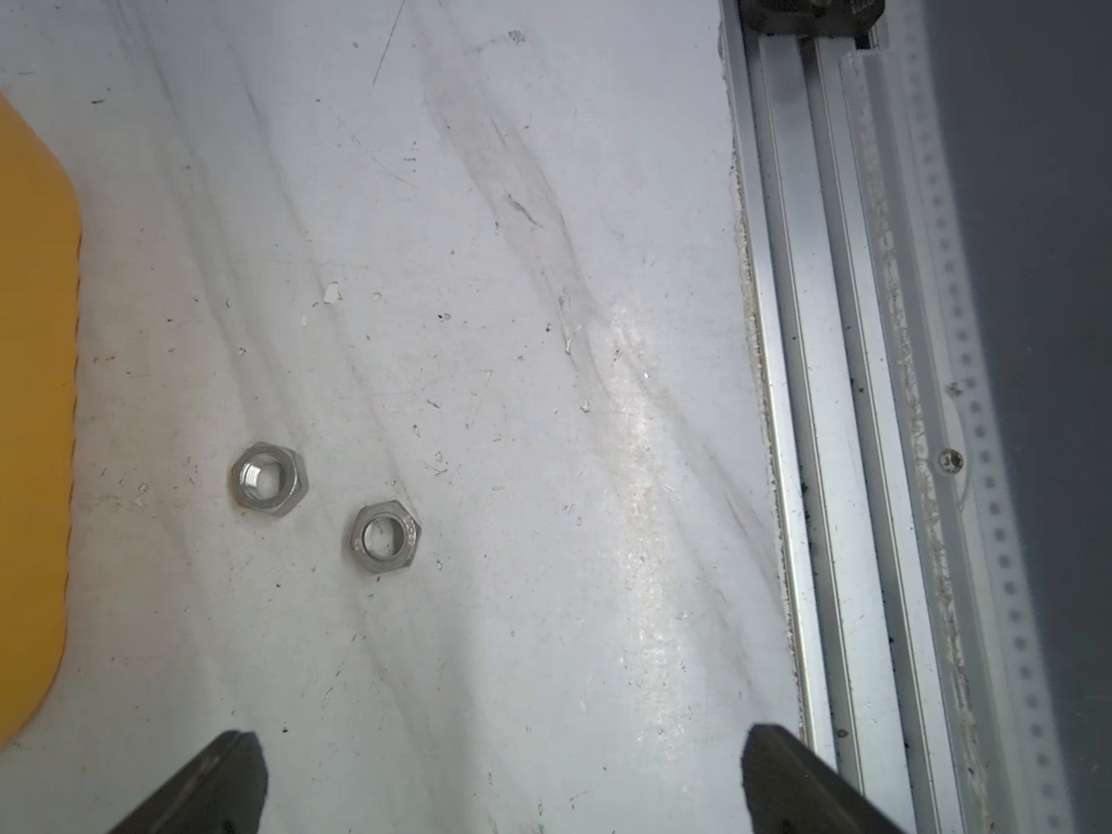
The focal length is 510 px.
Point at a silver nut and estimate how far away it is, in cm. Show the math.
Pixel: (268, 472)
Endpoints: (232, 468), (307, 489)
Apparent span = sqrt((307 - 232)^2 + (489 - 468)^2) = 78 px
Physical span: about 2.7 cm
Distance from the camera = focal length * physical span / apparent span = 510 * 2.7 / 78 = 17.7 cm
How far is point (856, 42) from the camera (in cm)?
25.7
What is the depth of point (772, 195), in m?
0.24
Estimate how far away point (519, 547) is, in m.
0.20
